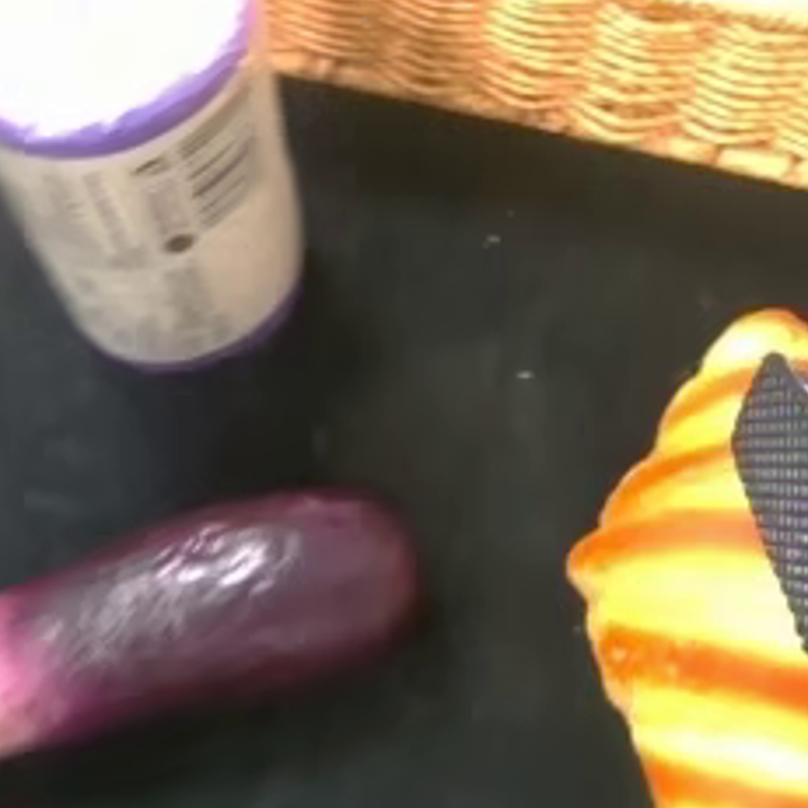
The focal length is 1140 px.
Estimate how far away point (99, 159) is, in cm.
21.5
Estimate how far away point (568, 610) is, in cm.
27.5
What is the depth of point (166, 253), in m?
0.249
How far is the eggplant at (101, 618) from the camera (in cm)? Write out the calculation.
Real size ≈ 3.8 cm
Edges: (85, 561), (130, 722)
Size in pixels = √((130 − 85)² + (722 − 561)²) = 167 px
Distance = focal length × real size / size in pixels = 1140 × 3.8 / 167 = 25.9 cm
